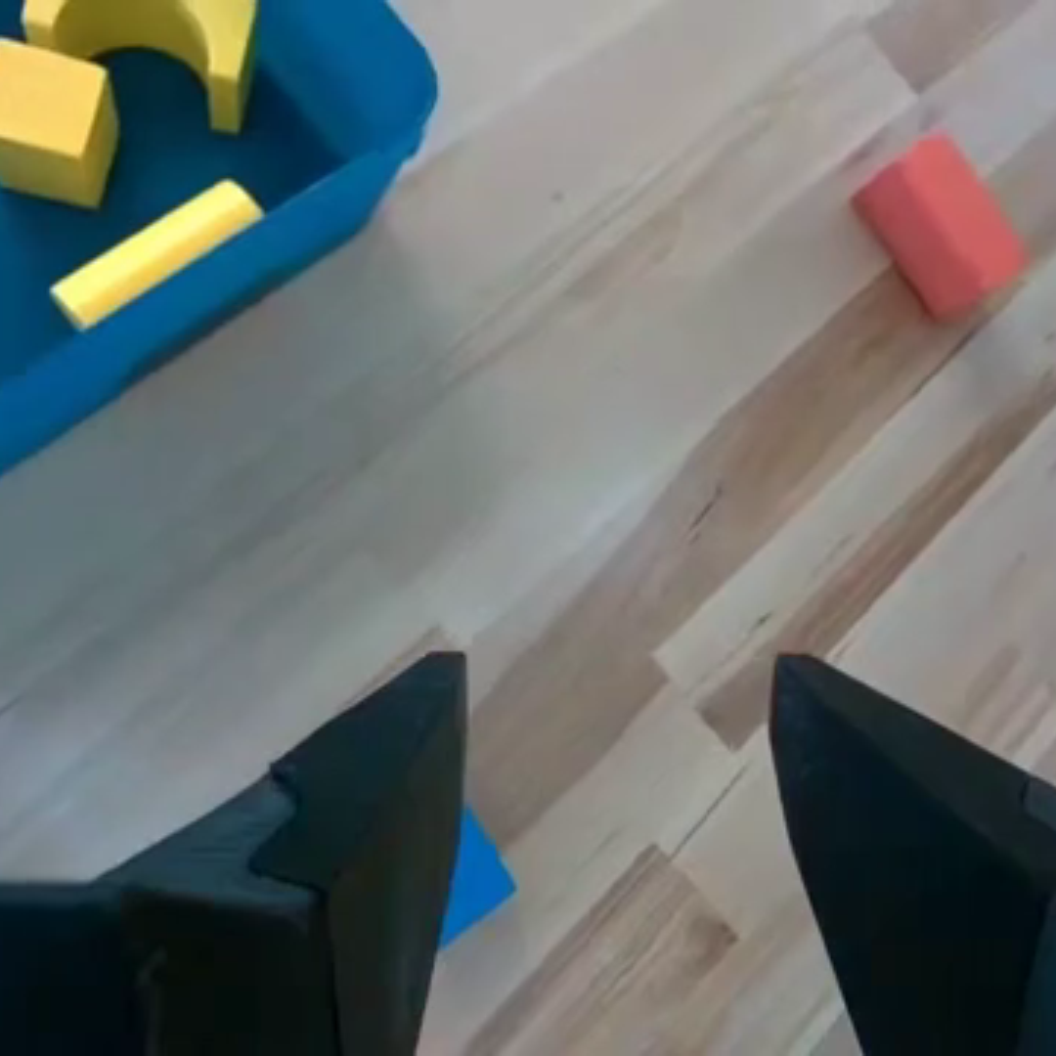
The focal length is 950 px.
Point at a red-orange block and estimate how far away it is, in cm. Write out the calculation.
Position in the image: (931, 209)
Edges: (896, 163), (991, 294)
Size in pixels = sqrt((991 - 896)**2 + (294 - 163)**2) = 162 px
Real size ~ 6.0 cm
Depth = focal length * real size / size in pixels = 950 * 6.0 / 162 = 35.2 cm
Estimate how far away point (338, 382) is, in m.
0.31
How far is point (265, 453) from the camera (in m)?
0.30
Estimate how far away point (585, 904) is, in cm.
30.2
